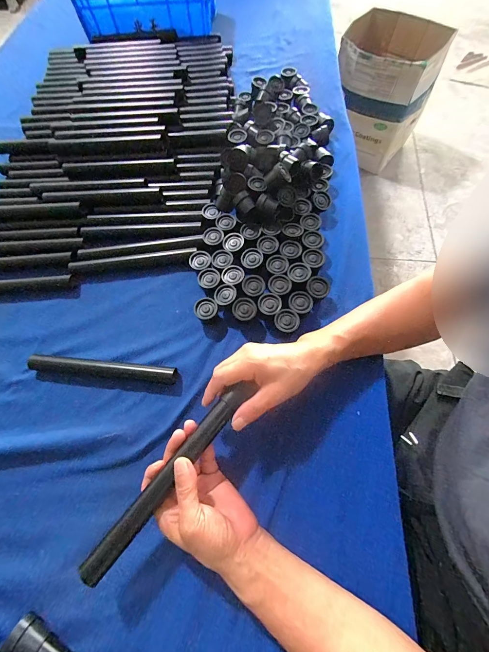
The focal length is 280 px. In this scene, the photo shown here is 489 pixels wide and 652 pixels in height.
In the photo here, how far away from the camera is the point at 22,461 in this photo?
38.2 centimetres

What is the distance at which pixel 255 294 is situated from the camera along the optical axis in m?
0.428

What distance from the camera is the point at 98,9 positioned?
61.3cm

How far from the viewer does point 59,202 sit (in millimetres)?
491

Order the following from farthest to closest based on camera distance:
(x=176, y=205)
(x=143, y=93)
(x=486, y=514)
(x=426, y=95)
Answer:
(x=426, y=95)
(x=143, y=93)
(x=176, y=205)
(x=486, y=514)

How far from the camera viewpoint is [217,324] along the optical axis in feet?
1.465

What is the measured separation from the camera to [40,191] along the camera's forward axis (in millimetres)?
503

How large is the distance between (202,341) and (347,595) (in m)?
0.329

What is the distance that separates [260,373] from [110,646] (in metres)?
0.324

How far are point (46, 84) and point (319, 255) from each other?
29.36 inches

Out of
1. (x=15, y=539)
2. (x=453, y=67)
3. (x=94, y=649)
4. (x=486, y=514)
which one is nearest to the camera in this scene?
(x=486, y=514)

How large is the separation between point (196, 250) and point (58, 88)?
21.69 inches

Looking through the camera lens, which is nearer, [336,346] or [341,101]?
[336,346]

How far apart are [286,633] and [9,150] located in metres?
0.884

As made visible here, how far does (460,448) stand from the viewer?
337 mm

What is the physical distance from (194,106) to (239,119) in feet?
0.378

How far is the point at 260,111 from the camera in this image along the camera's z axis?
0.517 metres

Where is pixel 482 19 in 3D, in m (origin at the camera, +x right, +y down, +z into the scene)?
(1.421, -1.843, 1.611)

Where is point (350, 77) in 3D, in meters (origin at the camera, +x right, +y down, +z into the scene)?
(0.425, -1.013, 1.090)

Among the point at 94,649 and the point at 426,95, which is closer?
the point at 94,649

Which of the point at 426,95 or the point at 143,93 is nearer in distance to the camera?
the point at 143,93

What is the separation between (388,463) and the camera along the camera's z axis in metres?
0.409

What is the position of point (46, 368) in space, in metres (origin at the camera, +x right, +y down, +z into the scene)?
(-0.297, 0.061, 0.419)
